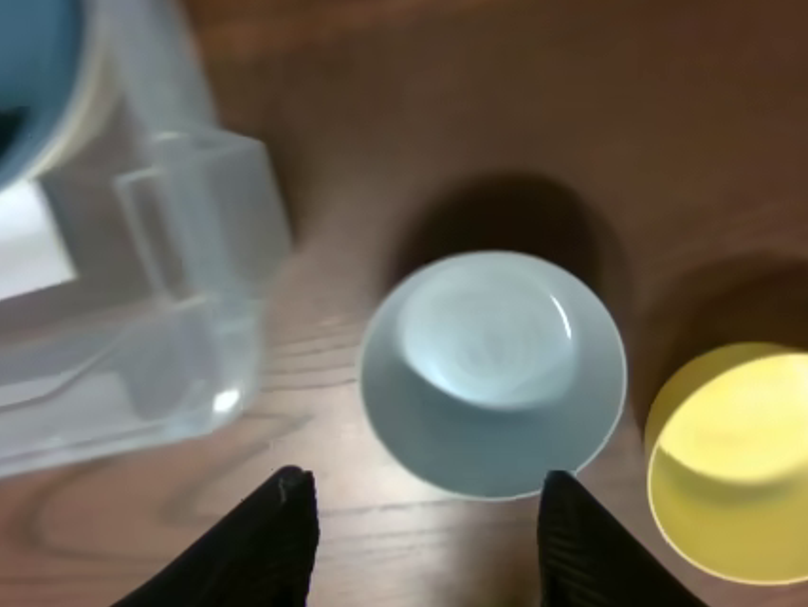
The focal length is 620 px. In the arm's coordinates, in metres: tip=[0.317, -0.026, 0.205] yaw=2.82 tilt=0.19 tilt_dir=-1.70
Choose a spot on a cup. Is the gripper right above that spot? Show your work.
Cup: pixel (494, 359)
Where the gripper would land: (438, 260)
Offset right in the image ≈ 0.030 m
Offset up in the image ≈ -0.052 m
Image right, in the arm's axes = (cos(yaw), sin(yaw)) = (cos(2.82), sin(2.82)) = (-0.949, 0.316)
Image up, in the arm's axes = (-sin(yaw), cos(yaw)) = (-0.316, -0.949)
Move = offset right × image right + offset up × image up = 0.030 × (-0.949, 0.316) + (-0.052) × (-0.316, -0.949) = (-0.012, 0.059) m
Goal = tip + move = (0.317, -0.026) + (-0.012, 0.059) = (0.305, 0.033) m
Length of the move = √((-0.012)² + 0.059²) = 0.060 m
Lined up (within 0.02 m)? 0.060 ≥ 0.02, so no
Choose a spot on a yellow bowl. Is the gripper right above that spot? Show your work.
Yellow bowl: pixel (780, 435)
Where the gripper would land: (438, 260)
Offset right in the image ≈ 0.179 m
Offset up in the image ≈ -0.089 m
Image right, in the arm's axes = (cos(yaw), sin(yaw)) = (cos(2.82), sin(2.82)) = (-0.949, 0.316)
Image up, in the arm's axes = (-sin(yaw), cos(yaw)) = (-0.316, -0.949)
Move = offset right × image right + offset up × image up = 0.179 × (-0.949, 0.316) + (-0.089) × (-0.316, -0.949) = (-0.142, 0.141) m
Goal = tip + move = (0.317, -0.026) + (-0.142, 0.141) = (0.175, 0.115) m
Length of the move = √((-0.142)² + 0.141²) = 0.200 m
Lined up (within 0.02 m)? 0.200 ≥ 0.02, so no
